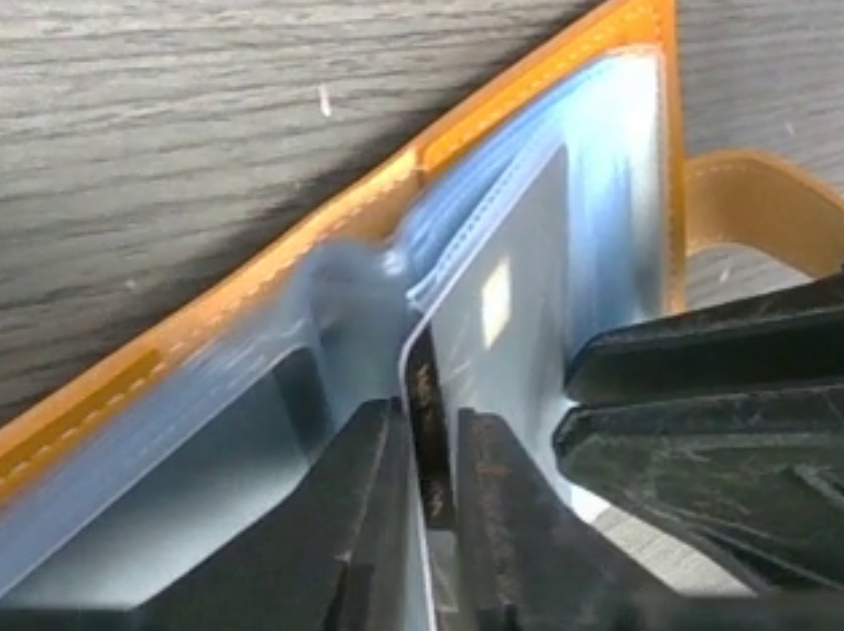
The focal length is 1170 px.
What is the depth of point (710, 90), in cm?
21.5
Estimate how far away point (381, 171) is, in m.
0.153
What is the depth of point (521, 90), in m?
0.166
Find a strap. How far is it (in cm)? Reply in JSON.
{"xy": [761, 206], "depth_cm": 21.1}
